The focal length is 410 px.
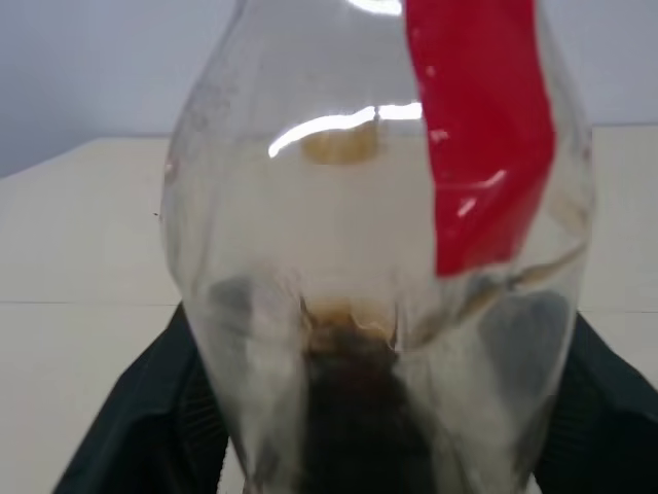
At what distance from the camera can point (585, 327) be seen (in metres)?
0.077

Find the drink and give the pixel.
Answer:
(350,411)

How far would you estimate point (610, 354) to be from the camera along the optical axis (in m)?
0.072
